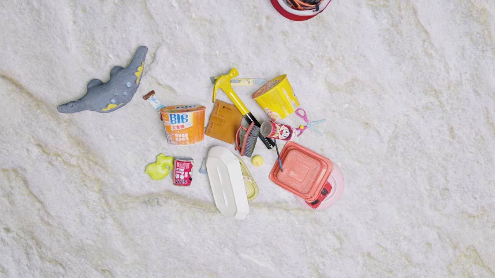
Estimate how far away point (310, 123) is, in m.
1.233
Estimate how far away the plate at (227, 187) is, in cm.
118.2
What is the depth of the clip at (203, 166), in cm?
123.9
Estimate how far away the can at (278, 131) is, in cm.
118.6
